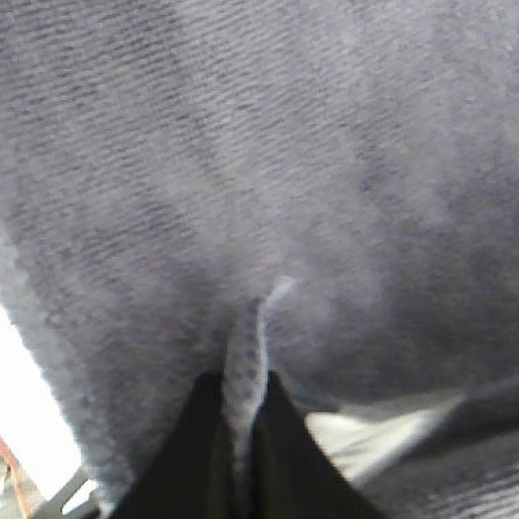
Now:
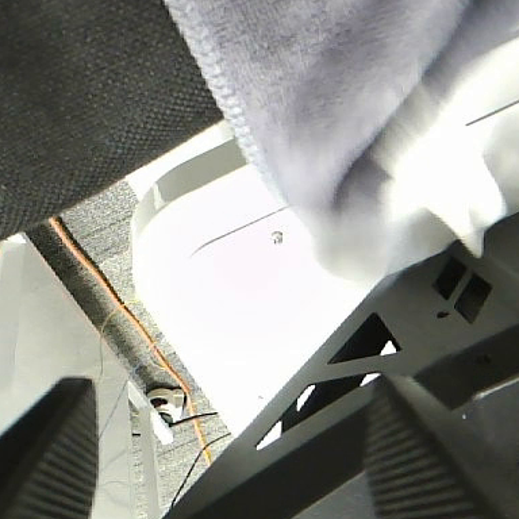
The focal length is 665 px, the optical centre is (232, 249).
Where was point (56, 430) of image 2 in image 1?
on the gripper
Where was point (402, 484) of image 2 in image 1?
on the gripper
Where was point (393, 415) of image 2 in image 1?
on the gripper
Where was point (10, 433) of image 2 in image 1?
on the gripper
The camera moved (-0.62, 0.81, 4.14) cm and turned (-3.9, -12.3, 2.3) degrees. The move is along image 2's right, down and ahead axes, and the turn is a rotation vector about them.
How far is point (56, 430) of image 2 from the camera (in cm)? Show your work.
Same point in image 1: it moves with the camera, so can't triangulate
Estimated depth ≈ 9.6 cm
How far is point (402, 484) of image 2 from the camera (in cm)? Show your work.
Same point in image 1: it moves with the camera, so can't triangulate
Estimated depth ≈ 10.5 cm
